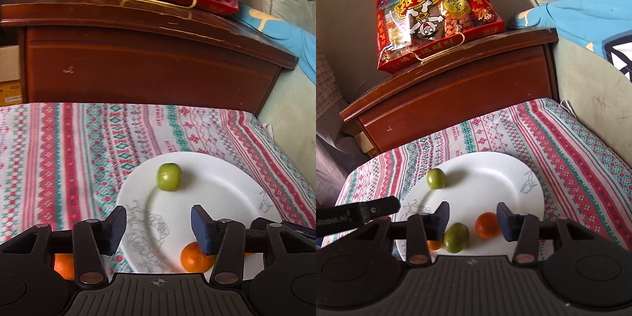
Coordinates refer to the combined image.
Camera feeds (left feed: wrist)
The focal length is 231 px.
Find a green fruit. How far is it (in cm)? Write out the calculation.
Position in the image: (169, 176)
Opposite edges: (169, 163), (169, 191)
Size in the image = 191 - 163 = 28 px
Actual size ~ 3.2 cm
Depth = focal length * actual size / size in the image = 231 * 3.2 / 28 = 26.4 cm
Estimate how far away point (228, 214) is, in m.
0.263
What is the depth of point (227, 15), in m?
0.519
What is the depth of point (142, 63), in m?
0.311
